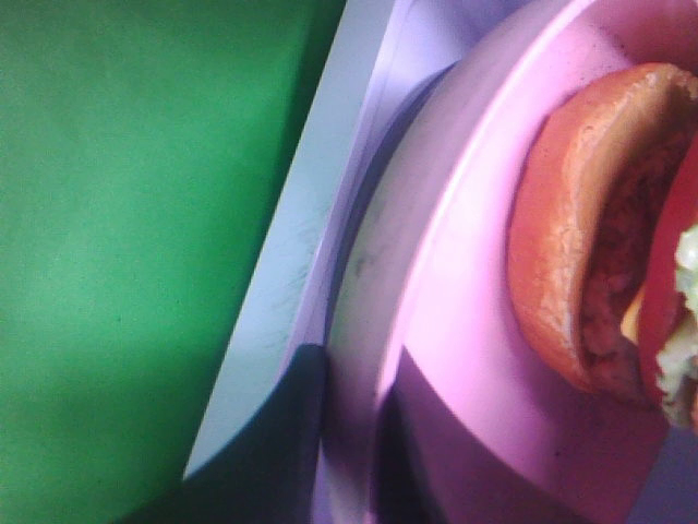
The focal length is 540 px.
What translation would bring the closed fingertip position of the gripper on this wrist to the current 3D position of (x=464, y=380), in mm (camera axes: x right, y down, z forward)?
(31, 7, 31)

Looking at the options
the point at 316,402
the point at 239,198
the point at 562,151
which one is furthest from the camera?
the point at 239,198

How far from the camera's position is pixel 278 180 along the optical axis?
0.229 m

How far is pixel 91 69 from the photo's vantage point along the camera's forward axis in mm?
170

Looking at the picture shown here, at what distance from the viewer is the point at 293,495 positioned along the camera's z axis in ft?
0.214

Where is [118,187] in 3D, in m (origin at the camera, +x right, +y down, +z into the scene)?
(-0.076, -0.018, 0.180)

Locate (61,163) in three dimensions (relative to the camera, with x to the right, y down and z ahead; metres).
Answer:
(-0.087, -0.024, 0.166)

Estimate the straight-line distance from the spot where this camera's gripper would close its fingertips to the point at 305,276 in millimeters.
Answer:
67

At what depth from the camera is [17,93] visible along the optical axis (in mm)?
155

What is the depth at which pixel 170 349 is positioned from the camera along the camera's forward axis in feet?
0.659

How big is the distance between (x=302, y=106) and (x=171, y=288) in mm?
95

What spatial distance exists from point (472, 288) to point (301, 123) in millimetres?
120

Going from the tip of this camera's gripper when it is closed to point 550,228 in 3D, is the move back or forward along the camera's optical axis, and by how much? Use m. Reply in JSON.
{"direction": "forward", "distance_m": 0.025}

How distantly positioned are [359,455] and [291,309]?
0.092 metres

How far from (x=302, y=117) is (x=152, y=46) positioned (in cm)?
7.0

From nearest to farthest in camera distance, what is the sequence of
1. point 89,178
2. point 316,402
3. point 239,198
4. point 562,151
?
point 316,402 → point 562,151 → point 89,178 → point 239,198

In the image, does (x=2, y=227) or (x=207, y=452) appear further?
(x=207, y=452)

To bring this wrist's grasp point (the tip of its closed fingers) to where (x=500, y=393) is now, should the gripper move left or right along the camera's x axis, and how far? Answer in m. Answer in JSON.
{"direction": "right", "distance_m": 0.044}

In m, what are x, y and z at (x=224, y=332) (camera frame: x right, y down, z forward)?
(-0.050, 0.036, 0.216)

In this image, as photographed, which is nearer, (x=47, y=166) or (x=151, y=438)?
(x=47, y=166)

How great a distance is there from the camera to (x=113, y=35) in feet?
0.573

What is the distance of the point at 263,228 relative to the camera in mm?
225

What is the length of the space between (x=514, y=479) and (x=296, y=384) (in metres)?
0.039

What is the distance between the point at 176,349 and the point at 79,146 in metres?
0.079

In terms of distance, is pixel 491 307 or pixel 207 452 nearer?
pixel 491 307

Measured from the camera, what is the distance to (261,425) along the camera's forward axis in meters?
0.083

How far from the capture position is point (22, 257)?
0.527 ft
